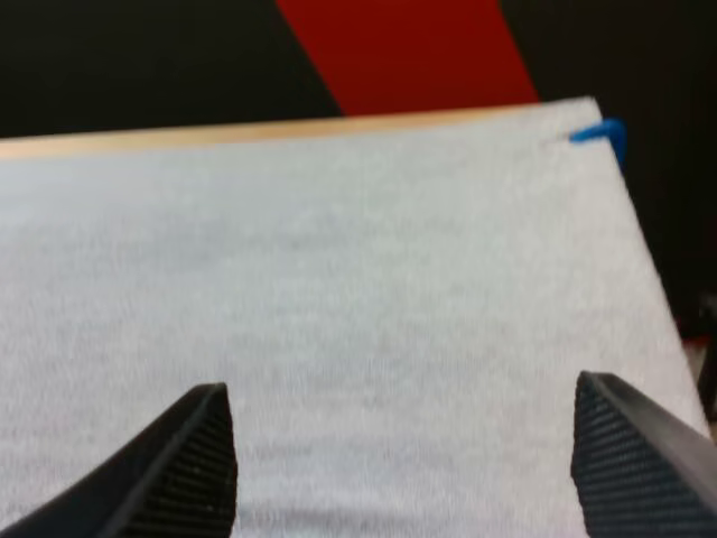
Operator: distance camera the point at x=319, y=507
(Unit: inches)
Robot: 16.2 in
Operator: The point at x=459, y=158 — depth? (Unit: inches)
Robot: 26.7 in
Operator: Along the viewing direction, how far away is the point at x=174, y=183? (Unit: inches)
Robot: 27.8 in
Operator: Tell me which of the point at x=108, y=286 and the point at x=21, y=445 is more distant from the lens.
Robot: The point at x=108, y=286
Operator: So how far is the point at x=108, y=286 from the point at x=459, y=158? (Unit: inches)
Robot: 13.8 in
